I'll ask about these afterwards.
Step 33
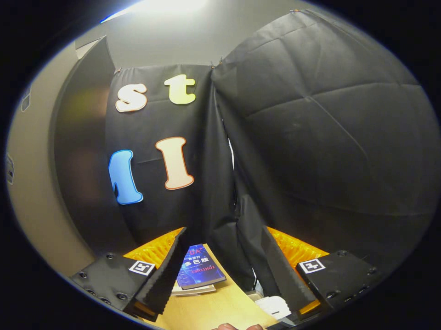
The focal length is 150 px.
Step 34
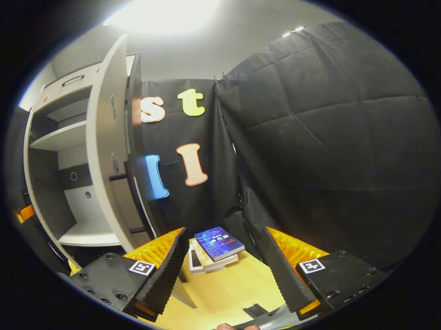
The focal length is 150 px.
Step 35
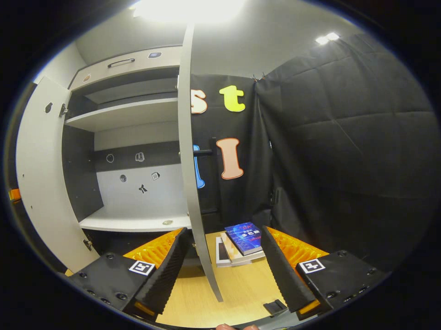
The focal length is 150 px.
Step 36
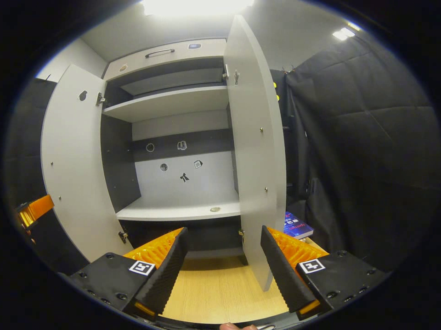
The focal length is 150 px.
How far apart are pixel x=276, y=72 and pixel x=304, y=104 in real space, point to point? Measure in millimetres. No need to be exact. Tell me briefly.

Looks like 456 millimetres.

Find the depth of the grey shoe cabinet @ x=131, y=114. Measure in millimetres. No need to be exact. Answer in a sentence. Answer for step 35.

The depth is 383 millimetres.

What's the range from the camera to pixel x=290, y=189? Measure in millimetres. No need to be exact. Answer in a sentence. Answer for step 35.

It's 899 millimetres away.

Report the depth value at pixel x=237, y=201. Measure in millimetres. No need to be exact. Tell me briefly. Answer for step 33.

About 841 millimetres.

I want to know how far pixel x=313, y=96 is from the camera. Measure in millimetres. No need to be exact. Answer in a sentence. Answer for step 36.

The camera is 719 millimetres from pixel x=313, y=96.

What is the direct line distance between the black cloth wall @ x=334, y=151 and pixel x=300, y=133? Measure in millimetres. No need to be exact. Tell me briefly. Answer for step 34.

approx 172 millimetres

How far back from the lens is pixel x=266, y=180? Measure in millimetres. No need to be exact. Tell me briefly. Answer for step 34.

Approximately 824 millimetres.

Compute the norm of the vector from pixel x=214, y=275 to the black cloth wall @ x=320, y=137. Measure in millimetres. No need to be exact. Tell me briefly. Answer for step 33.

About 602 millimetres.

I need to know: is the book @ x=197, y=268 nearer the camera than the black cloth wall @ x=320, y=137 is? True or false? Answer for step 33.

false

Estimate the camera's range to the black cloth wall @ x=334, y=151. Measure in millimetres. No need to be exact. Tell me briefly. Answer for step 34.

Roughly 432 millimetres.

